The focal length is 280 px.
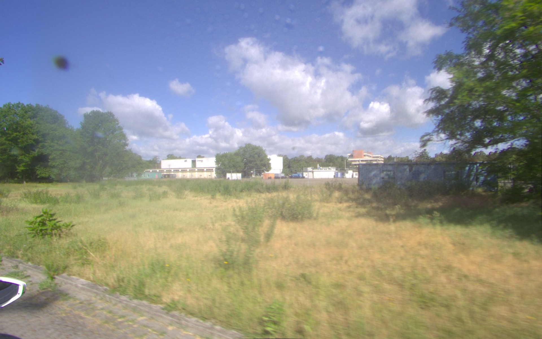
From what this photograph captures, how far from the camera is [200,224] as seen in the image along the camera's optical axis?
8353 millimetres

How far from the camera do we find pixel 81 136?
41.4 metres

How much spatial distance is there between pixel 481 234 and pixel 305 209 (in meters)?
4.12

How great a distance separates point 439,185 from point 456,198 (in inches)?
75.5

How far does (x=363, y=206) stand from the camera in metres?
11.2

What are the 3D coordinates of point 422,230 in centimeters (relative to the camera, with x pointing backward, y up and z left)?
(-650, -125, -354)

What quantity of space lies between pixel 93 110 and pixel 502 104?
166 ft

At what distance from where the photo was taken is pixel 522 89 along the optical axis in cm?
660

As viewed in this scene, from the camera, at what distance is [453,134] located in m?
10.0

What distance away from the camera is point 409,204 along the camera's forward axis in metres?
10.3

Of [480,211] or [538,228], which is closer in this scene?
[538,228]

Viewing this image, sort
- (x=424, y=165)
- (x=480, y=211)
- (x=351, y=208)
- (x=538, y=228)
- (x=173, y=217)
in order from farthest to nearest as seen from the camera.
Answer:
(x=424, y=165)
(x=351, y=208)
(x=173, y=217)
(x=480, y=211)
(x=538, y=228)

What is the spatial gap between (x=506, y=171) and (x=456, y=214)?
3.11 m

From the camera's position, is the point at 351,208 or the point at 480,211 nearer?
the point at 480,211

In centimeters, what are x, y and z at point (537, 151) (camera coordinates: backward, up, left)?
(-759, 60, -729)

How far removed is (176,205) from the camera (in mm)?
12421

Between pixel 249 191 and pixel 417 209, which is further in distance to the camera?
pixel 249 191

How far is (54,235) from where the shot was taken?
19.7ft

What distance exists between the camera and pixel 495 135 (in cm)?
963

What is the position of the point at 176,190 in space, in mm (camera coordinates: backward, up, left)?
(-20437, -1139, 6989)

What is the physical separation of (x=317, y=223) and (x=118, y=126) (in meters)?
49.4

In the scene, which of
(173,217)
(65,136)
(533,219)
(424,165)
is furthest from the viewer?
(65,136)

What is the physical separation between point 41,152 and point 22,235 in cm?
5495
